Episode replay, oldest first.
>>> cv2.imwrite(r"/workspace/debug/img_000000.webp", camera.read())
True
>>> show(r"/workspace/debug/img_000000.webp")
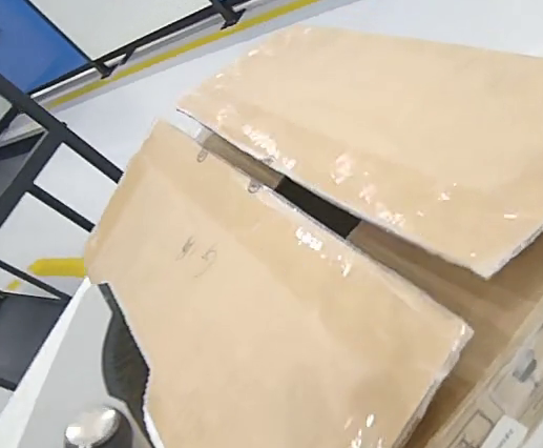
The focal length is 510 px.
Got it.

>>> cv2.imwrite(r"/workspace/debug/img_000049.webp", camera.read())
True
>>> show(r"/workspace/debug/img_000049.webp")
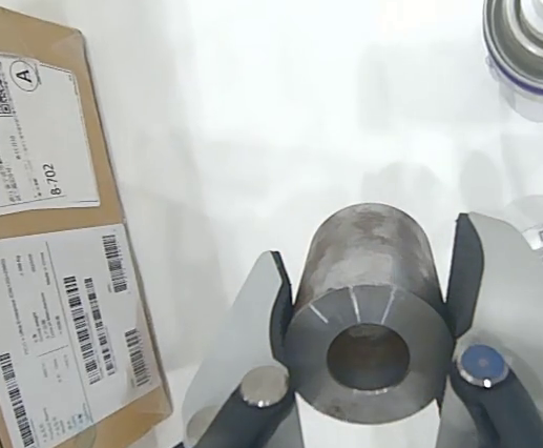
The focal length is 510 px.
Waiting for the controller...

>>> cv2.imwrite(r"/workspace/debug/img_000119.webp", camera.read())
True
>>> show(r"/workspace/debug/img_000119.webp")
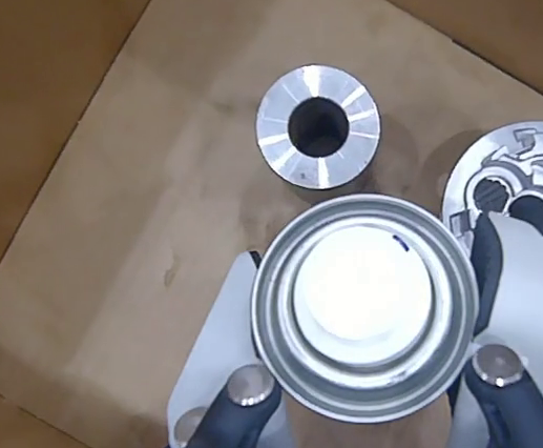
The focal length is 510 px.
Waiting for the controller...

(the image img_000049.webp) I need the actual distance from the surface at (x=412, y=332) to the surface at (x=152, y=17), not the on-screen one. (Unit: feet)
0.8
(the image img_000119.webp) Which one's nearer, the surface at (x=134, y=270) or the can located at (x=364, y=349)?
can located at (x=364, y=349)
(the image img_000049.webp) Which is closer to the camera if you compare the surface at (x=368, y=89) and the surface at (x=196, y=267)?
surface at (x=368, y=89)
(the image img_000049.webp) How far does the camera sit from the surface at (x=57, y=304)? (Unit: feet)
0.9
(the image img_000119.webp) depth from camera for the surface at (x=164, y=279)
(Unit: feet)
0.7
